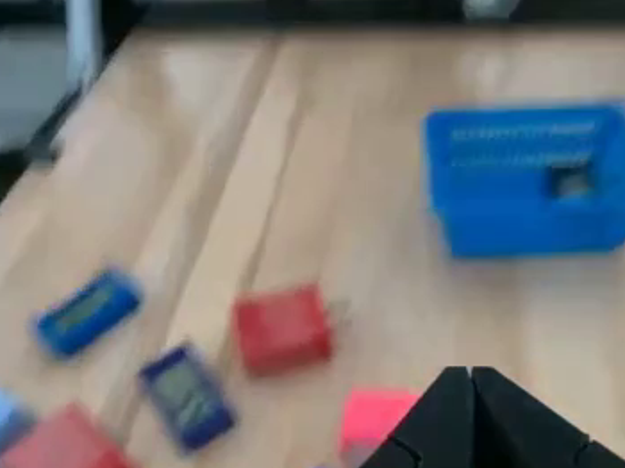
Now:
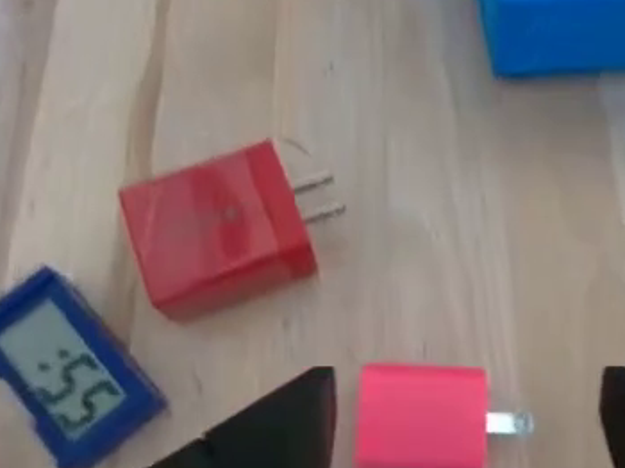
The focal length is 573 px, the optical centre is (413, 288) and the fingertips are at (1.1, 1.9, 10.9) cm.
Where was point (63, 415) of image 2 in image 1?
[181, 418]
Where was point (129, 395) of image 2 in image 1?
[219, 410]
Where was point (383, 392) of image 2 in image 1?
[359, 403]
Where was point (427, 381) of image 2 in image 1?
[385, 398]
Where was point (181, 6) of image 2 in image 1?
[279, 219]
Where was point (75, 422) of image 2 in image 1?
[186, 422]
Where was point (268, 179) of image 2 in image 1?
[311, 303]
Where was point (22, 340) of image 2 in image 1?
[167, 380]
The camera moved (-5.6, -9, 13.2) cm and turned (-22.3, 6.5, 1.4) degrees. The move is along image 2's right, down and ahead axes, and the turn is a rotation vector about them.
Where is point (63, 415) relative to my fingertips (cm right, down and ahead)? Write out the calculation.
Same point in image 1: (181, 418)
Lens distortion: small
Corrected for the turn = (181, 418) rotated by (22.3, -6.5, -1.4) degrees = (105, 199)
Disparity in y = 199 − 415 = -216 px
Pixels from centre = 199 − 288 = -89 px
Depth = (focal length × move down − pixels from centre × move ahead) / disparity = (573 × (-9) − (-89) × 13.2) / (-216) = (-5157 − (-1174.8)) / (-216) = -3982.2 / (-216) = 18.4 cm
Right of the camera ≈ -11.4 cm
Down from the camera ≈ 4.1 cm
From the fingertips = (right, down, depth) − fingertips = (-11.4, 4.1, 18.4) − (1.1, 1.9, 10.9) = (-12.5, 2.2, 7.5) cm
Between the fingers? no
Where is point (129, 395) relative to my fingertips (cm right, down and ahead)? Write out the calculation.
Same point in image 1: (219, 410)
Lens distortion: small
Corrected for the turn = (219, 410) rotated by (22.3, -6.5, -1.4) degrees = (145, 190)
Disparity in y = 190 − 395 = -205 px
Pixels from centre = 190 − 288 = -98 px
Depth = (focal length × move down − pixels from centre × move ahead) / disparity = (573 × (-9) − (-98) × 13.2) / (-205) = (-5157 − (-1293.6)) / (-205) = -3863.4 / (-205) = 18.8 cm
Right of the camera = (x − centre x) × depth / focal length = (129 − 413) × 18.8 / 573 = -9.3 cm
Down from the camera = (y − centre y) × depth / focal length = (395 − 288) × 18.8 / 573 = 3.5 cm
From the fingertips = (right, down, depth) − fingertips = (-9.3, 3.5, 18.8) − (1.1, 1.9, 10.9) = (-10.4, 1.6, 7.9) cm
Between the fingers? no
